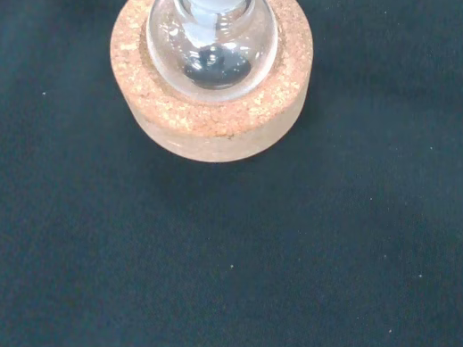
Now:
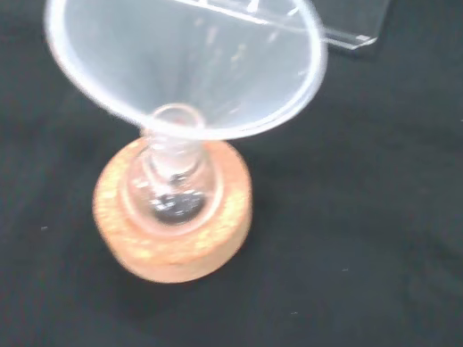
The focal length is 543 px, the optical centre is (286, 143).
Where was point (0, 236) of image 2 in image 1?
out of view
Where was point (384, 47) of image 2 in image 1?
out of view
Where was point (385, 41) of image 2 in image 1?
out of view
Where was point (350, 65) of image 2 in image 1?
out of view
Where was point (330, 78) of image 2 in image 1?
out of view
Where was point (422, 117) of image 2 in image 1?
out of view
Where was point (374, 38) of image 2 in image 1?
out of view
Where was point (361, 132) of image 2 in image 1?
out of view
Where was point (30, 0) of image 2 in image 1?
out of view
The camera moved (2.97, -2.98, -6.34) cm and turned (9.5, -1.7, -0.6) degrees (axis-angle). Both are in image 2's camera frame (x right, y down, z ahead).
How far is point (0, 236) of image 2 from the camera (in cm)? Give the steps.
Match in image 1: out of view, so can't triangulate
Depth ≈ 29.1 cm
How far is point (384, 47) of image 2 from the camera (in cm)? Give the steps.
Match in image 1: out of view, so can't triangulate
Depth ≈ 37.7 cm
